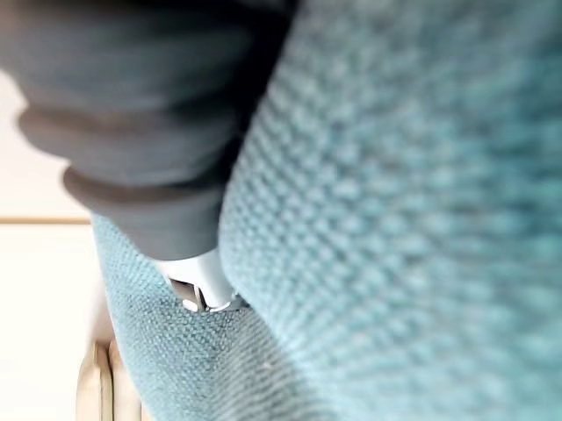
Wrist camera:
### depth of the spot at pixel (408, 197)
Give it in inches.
2.0

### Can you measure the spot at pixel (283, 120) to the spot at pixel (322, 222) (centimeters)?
2.5

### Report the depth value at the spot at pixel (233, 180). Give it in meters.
0.081

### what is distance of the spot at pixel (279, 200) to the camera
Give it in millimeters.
69

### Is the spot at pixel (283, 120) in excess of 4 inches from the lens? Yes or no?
No.

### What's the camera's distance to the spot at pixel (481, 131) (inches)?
1.9

